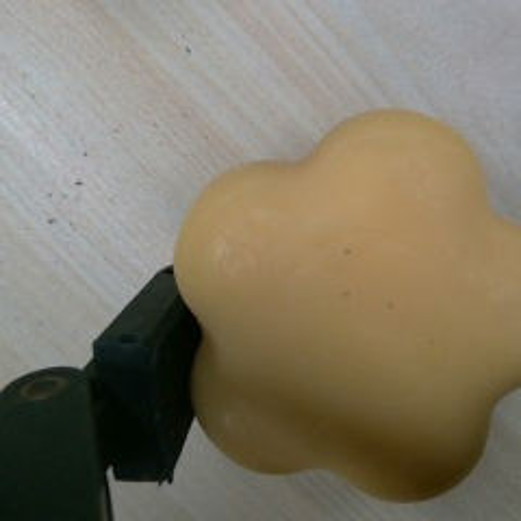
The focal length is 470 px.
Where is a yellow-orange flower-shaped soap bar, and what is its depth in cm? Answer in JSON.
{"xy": [376, 298], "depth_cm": 6.8}
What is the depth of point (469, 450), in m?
0.073
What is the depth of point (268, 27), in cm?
11.4
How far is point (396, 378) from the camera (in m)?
0.069
